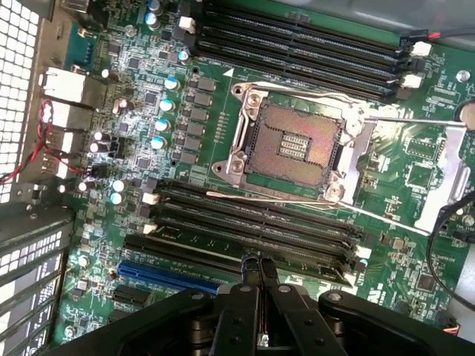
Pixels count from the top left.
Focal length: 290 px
The empty CPU socket at (292, 144) has a width of 2.3 inches.
The distance between the lens and the ram at (202, 241) is 7.7 inches.
